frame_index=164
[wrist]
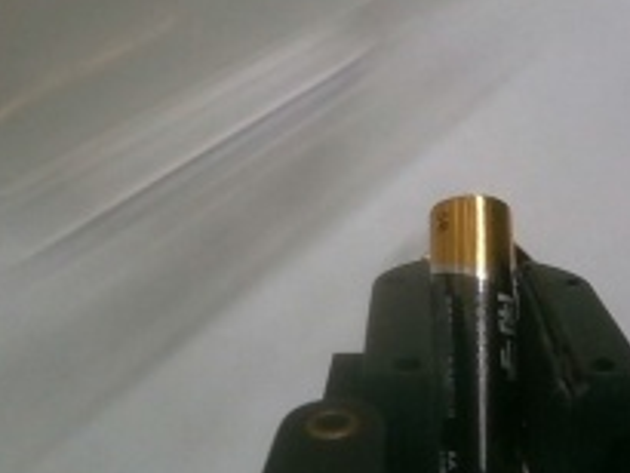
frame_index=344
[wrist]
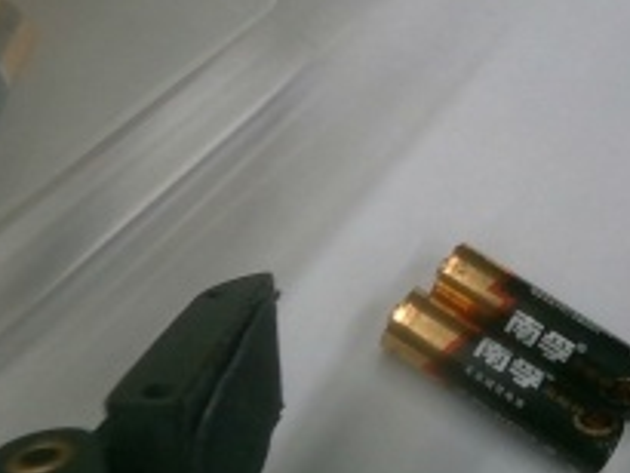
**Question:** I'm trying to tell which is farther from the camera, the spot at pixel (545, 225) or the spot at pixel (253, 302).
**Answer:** The spot at pixel (545, 225), I'd say.

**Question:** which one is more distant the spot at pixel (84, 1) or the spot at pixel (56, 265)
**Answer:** The spot at pixel (84, 1) is further.

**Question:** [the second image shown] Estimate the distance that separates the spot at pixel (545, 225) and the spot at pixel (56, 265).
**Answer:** My estimate is 0.110 m.

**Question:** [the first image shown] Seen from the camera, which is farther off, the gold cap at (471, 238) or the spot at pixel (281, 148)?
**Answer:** The spot at pixel (281, 148) is the farther one.

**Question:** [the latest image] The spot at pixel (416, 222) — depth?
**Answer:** The spot at pixel (416, 222) sits about 0.157 m away.

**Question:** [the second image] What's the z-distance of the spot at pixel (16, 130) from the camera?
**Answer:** Depth: 0.164 m.

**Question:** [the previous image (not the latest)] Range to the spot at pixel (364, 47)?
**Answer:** 0.212 m.

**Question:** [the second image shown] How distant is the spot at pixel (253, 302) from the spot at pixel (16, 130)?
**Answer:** Estimated: 0.099 m.

